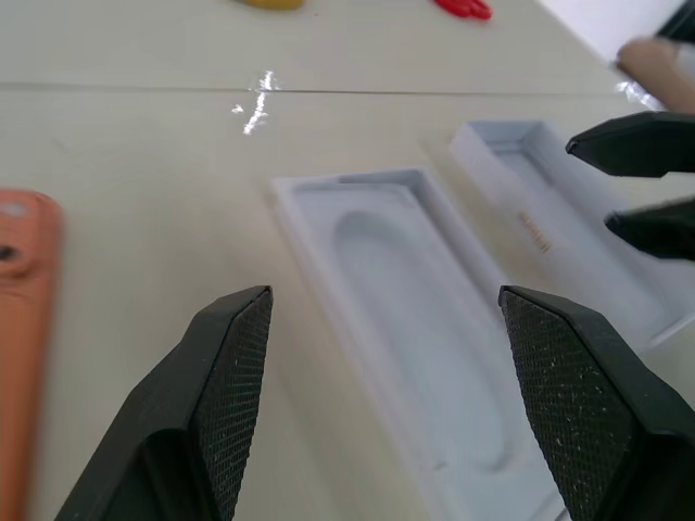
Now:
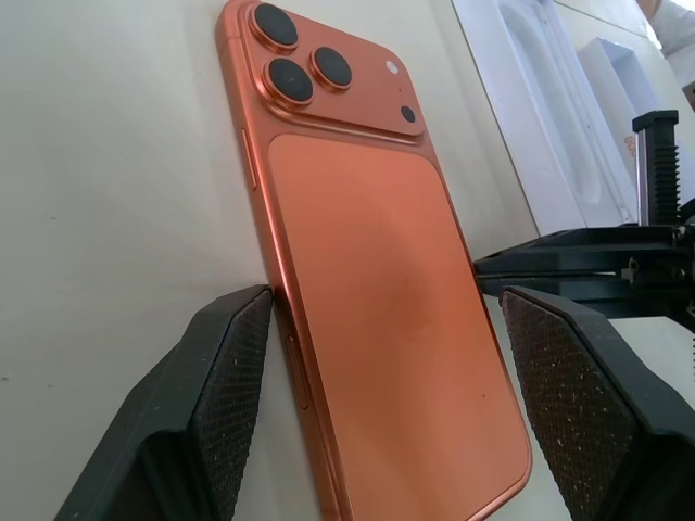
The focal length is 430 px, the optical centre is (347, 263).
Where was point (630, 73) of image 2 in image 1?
[548, 150]
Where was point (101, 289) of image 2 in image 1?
out of view
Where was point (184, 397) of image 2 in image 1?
on the gripper
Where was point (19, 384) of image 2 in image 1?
out of view
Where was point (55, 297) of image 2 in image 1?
out of view
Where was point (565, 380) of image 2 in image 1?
on the gripper
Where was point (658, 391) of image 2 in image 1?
on the gripper
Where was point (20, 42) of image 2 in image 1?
out of view
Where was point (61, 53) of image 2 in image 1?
out of view
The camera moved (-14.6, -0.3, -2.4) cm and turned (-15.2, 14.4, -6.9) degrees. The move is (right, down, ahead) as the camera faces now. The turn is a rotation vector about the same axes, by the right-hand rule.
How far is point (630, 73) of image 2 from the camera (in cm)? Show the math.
Match in image 1: (548, 150)
Lens distortion: small
Corrected for the turn = (548, 150) rotated by (15.2, -14.4, 6.9) degrees = (460, 52)
Shift in x = 460 - 630 = -170 px
Pixels from centre = 460 - 347 = 113 px
Depth = (focal length * move right - pixels from centre * move ahead) / shift = (430 * (-14.6) - 113 * (-2.4)) / (-170) = (-6278 - (-271.2)) / (-170) = -6006.8 / (-170) = 35.3 cm
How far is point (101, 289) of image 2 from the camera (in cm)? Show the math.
Match in image 1: out of view, so can't triangulate
Depth: about 8.2 cm
